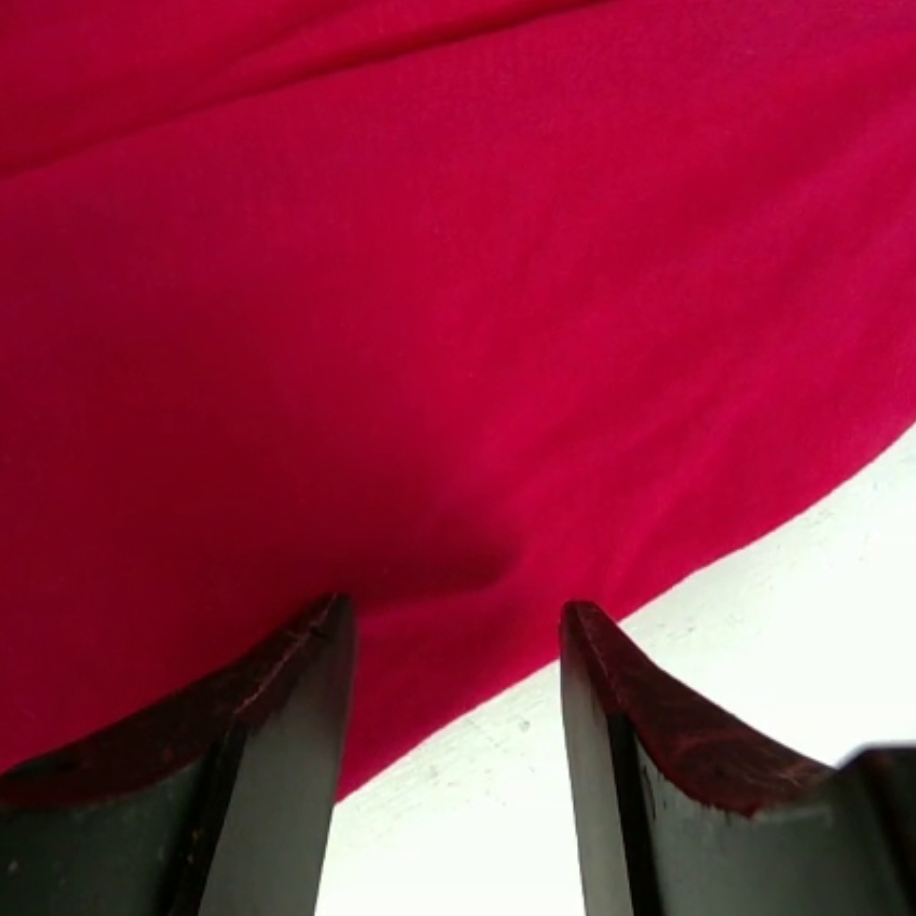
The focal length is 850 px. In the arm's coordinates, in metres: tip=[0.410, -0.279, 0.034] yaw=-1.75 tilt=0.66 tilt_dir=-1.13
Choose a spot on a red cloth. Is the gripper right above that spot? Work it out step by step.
Red cloth: pixel (464, 311)
Where the gripper would land: (424, 588)
Error right in the picture ≈ 0.009 m
Error up in the picture ≈ 0.051 m
Picture right, in the arm's axes = (cos(yaw), sin(yaw)) = (cos(-1.75), sin(-1.75)) = (-0.178, -0.984)
Picture up, in the arm's axes = (-sin(yaw), cos(yaw)) = (0.984, -0.178)
Move = error right * picture right + error up * picture up = 0.009 * (-0.178, -0.984) + 0.051 * (0.984, -0.178) = (0.049, -0.018) m
Goal = tip + move = (0.410, -0.279) + (0.049, -0.018) = (0.459, -0.297) m
Length of the move = sqrt(0.049^2 + (-0.018)^2) = 0.052 m
Lined up (within 0.02 m)? 0.052 >= 0.02, so no
